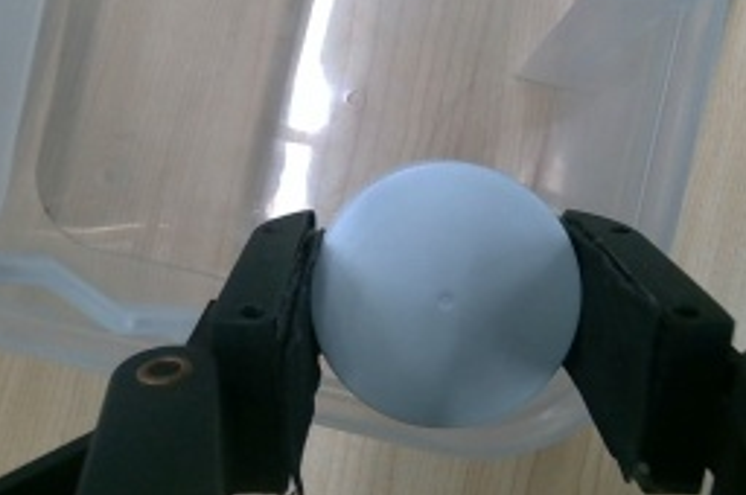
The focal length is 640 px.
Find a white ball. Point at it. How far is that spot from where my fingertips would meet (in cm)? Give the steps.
Where the fingertips would meet: pixel (427, 269), depth ≈ 11.4 cm
White ball: pixel (447, 292), depth ≈ 8.1 cm
Forward = object depth - fingertip depth = 8.1 - 11.4 = -3.3 cm
Right of the fingertips ≈ 0.0 cm
Down from the fingertips ≈ 0.1 cm
Straight-line distance = sqrt(forward^2 + right^2 + down^2) = sqrt((-3.3)^2 + 0.0^2 + 0.1^2) = 3.3 cm
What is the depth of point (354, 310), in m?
0.083
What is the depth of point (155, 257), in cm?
22.4
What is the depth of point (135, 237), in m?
0.224
